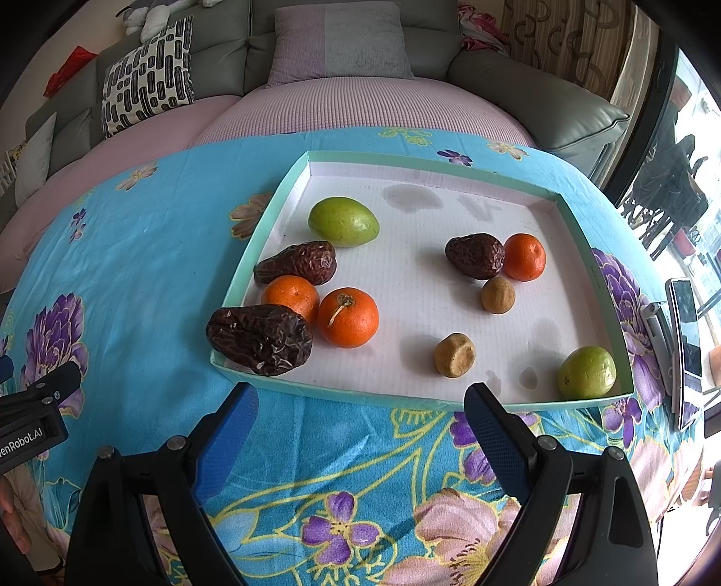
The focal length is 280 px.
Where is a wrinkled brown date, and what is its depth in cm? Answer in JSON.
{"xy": [266, 338], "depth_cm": 12.5}
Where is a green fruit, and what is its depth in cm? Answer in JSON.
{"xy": [341, 220], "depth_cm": 19.0}
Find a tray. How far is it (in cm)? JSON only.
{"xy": [424, 202], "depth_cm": 25.3}
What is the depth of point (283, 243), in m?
0.222
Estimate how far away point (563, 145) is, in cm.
39.1
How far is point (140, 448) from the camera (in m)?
0.125
